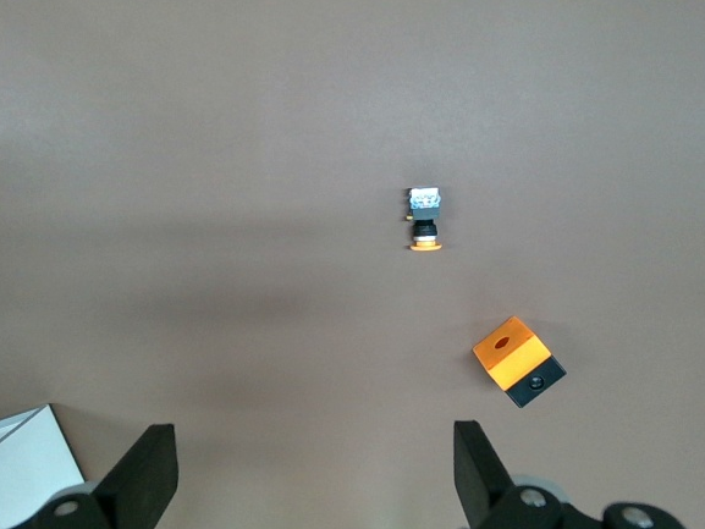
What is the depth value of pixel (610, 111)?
565 millimeters.
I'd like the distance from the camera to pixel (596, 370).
636 millimeters.
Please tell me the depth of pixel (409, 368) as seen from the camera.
637 millimeters.
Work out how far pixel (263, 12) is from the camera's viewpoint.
542 millimeters.
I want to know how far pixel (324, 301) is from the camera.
617 millimeters.
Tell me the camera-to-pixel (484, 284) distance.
611 millimeters.
